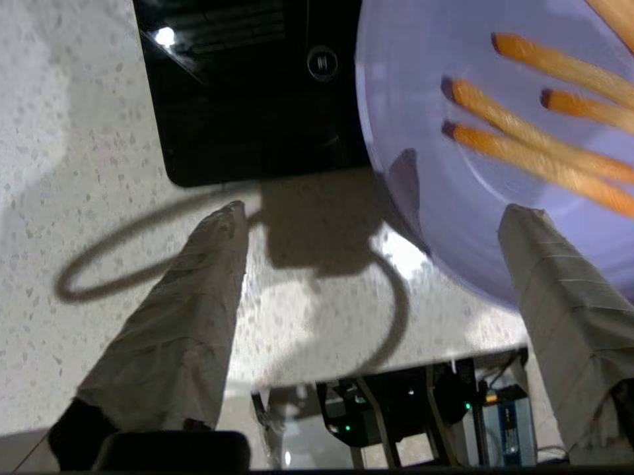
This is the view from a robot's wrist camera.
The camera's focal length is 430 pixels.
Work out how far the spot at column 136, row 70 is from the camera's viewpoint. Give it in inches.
Somewhere near 7.2 in.
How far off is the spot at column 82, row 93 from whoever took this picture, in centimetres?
About 18.3 cm from the camera.
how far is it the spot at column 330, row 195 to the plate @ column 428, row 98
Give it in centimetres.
About 6.0 cm apart.
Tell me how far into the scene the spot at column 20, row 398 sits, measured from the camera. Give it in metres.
About 0.202 m.
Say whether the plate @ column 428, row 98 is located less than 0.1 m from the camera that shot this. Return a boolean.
false
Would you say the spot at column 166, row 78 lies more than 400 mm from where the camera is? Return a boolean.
false
